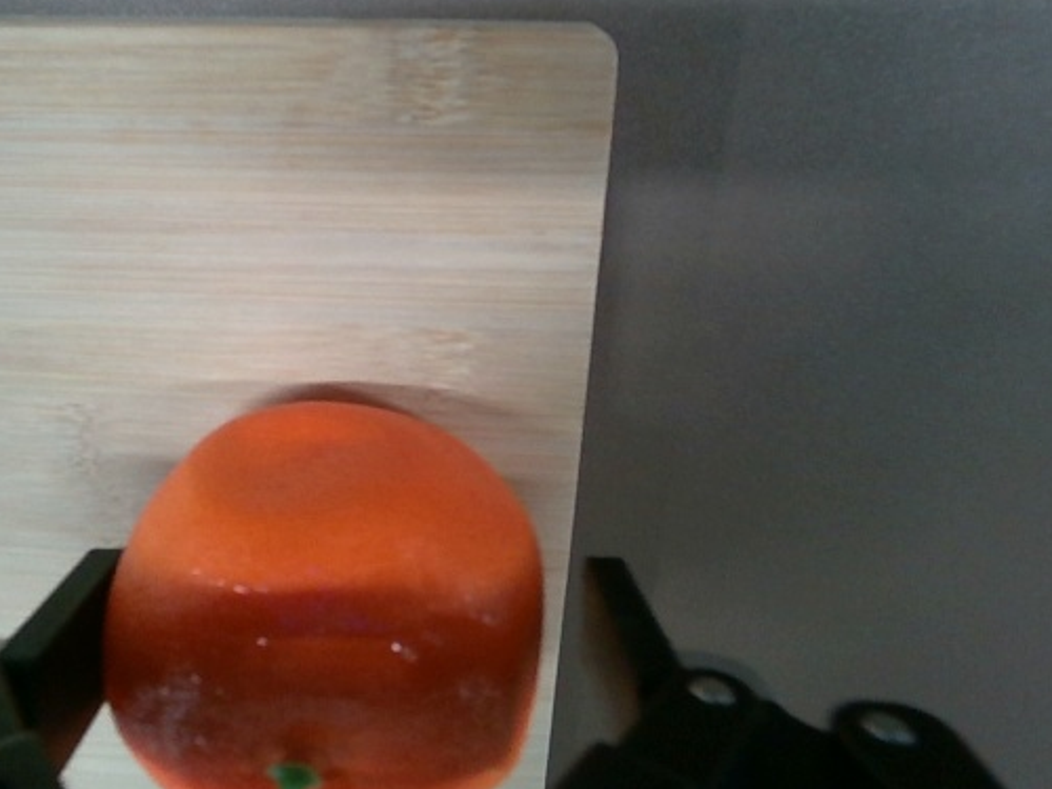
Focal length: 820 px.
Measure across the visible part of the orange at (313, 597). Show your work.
True size: about 6.9 cm
Endpoints: (110, 597), (541, 597)
Size in the image = 541 - 110 = 431 px
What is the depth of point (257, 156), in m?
0.144
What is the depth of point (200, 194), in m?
0.148
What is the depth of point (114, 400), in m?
0.165
